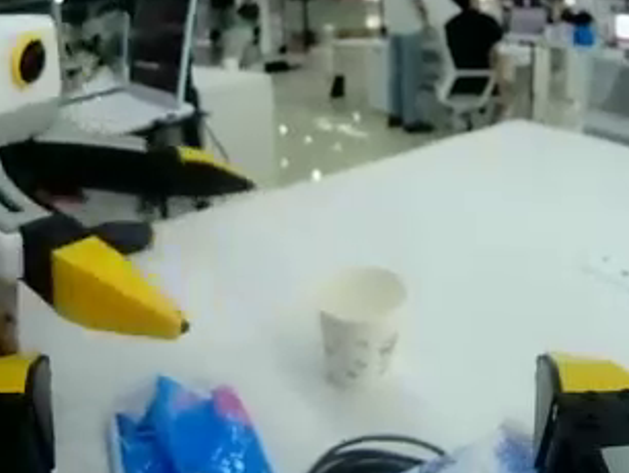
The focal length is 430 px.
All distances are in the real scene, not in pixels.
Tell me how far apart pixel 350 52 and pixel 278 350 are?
472.7cm

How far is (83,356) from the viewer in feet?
1.197

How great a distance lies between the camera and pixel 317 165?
125.39 inches

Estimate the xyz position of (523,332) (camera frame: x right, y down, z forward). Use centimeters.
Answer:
(19.7, 9.6, 37.6)

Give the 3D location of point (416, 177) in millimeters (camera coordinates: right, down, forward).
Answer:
(180, -100, 750)

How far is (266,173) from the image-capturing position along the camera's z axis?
223.9cm

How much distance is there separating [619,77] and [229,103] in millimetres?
1979

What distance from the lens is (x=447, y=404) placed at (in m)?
0.314

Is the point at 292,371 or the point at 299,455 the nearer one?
the point at 299,455

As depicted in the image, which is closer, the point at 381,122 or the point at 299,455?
the point at 299,455

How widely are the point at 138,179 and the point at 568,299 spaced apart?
0.424 m

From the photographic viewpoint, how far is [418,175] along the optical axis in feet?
2.487

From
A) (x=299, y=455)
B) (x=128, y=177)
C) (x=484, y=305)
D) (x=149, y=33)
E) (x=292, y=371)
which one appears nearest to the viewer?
(x=128, y=177)

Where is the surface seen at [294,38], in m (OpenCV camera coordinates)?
(-0.232, -2.515, 5.149)

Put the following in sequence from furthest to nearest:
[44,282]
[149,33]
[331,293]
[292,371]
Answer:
1. [149,33]
2. [292,371]
3. [331,293]
4. [44,282]

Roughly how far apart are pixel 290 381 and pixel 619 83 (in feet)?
7.333

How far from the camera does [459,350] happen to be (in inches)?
14.49

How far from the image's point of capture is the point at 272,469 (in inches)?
10.64

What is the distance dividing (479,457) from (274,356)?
8.04 inches

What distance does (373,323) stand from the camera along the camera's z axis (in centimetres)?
29.9

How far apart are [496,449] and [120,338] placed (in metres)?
0.342

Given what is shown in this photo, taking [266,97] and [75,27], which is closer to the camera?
[266,97]

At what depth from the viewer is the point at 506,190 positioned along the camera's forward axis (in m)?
0.675
